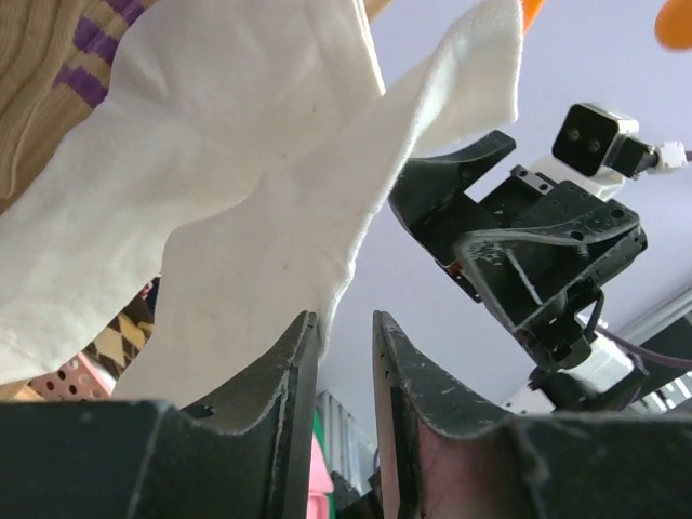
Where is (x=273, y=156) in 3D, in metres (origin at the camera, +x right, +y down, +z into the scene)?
(-0.033, -0.047, 0.211)

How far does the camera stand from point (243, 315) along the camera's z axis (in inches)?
7.10

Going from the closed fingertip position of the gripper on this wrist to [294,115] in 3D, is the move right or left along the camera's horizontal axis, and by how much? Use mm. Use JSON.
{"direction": "left", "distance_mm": 22}

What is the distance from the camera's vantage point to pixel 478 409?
75 mm

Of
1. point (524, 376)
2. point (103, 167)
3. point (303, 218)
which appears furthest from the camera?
point (524, 376)

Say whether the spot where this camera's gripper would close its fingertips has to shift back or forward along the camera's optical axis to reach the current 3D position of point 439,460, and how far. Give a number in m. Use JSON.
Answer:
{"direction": "back", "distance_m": 0.093}

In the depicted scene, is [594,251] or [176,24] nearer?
[176,24]

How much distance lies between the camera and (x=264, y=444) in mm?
72

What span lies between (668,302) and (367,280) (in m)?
0.54

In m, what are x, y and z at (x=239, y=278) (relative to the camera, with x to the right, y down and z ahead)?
(-0.042, 0.008, 0.185)

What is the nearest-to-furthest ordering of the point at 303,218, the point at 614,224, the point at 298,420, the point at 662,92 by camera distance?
the point at 298,420, the point at 303,218, the point at 614,224, the point at 662,92

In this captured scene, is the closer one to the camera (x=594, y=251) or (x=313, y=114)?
(x=313, y=114)

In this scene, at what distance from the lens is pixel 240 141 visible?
20.7cm

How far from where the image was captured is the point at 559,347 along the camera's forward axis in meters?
0.40

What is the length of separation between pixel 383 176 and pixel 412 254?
713 mm

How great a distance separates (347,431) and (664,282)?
25.21 inches

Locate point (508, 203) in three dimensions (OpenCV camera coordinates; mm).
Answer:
(118, -41, 341)

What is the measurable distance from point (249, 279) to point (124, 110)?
0.308 feet

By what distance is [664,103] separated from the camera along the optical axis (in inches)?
29.25

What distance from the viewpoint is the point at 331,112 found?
202mm

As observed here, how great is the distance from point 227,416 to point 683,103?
0.92 metres

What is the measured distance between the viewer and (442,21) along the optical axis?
740 millimetres

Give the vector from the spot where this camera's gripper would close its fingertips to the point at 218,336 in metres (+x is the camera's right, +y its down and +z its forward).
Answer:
(-0.049, 0.011, 0.035)

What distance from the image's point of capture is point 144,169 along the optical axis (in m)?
0.20

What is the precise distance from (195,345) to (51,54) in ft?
0.37

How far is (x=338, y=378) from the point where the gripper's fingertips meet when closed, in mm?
820

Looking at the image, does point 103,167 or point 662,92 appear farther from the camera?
point 662,92
